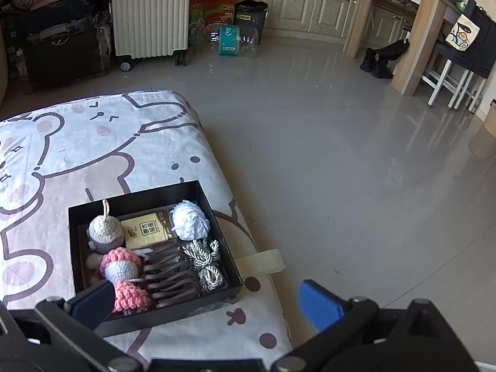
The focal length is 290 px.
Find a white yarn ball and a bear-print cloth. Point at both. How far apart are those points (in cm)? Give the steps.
White yarn ball: at (190, 220), depth ≈ 39.2 cm
Bear-print cloth: at (11, 184), depth ≈ 48.9 cm
Offset in the image plane ≈ 38.9 cm
Depth offset = 48.9 - 39.2 = 9.7 cm
Straight-line distance = √(offset in the image plane² + depth offset²) = √(38.9² + 9.7²) = 40.1 cm
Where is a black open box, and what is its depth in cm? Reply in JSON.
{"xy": [76, 249], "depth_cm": 37.1}
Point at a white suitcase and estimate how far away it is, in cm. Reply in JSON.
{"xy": [149, 9], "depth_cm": 101.0}
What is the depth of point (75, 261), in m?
0.347
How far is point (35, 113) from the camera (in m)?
0.641
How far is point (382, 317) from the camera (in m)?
0.075
